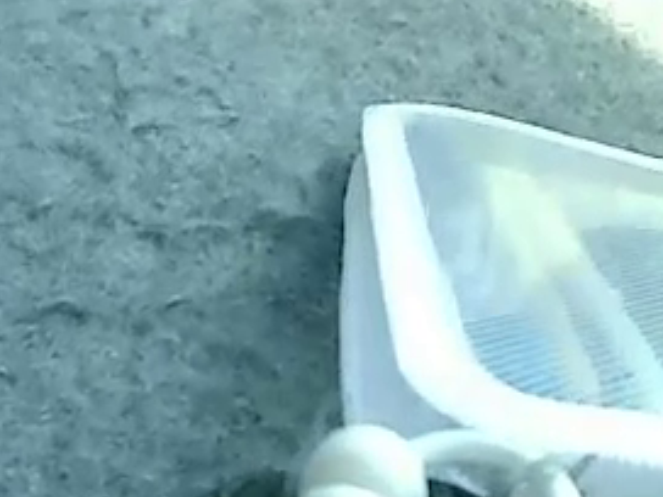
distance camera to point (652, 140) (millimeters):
348
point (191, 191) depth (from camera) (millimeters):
298
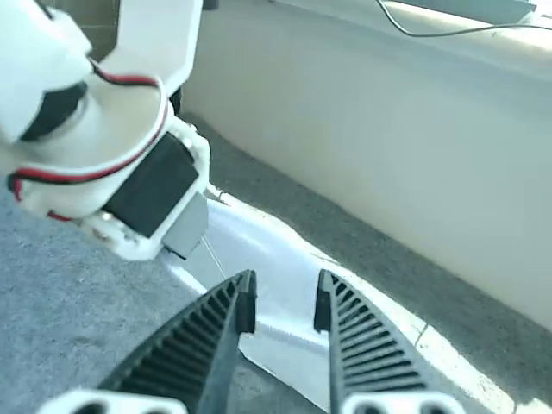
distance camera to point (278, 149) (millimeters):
624
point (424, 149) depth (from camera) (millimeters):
452
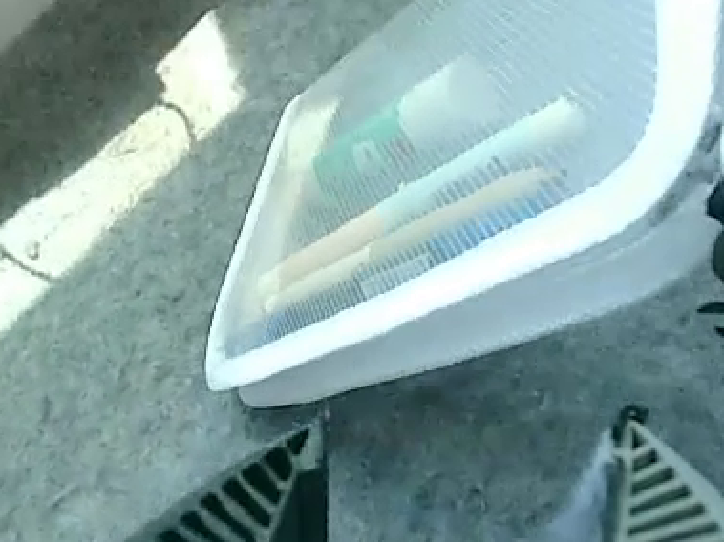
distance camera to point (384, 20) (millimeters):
374
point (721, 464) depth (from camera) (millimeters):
240
